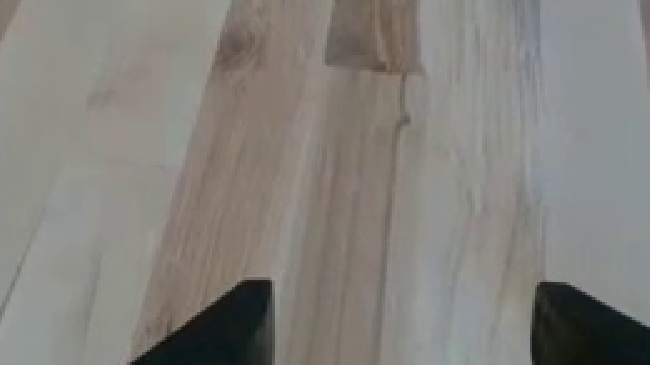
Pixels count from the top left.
**Question:** distance from camera to the spot at pixel (x=123, y=111)?
**Answer:** 30.9 centimeters

**Question:** Which one is deeper in the image, the spot at pixel (x=438, y=103) or the spot at pixel (x=296, y=288)?
**Answer:** The spot at pixel (x=438, y=103)

**Question:** Camera-to-spot at pixel (x=628, y=188) range?
**Answer:** 29.7 centimeters

**Question:** Give the range difference of the spot at pixel (x=408, y=73) relative to the spot at pixel (x=361, y=236).
**Answer:** 4.2 centimeters

**Question:** So how far away from us is the spot at pixel (x=288, y=86) in this picture?
**Answer:** 31.9 centimeters

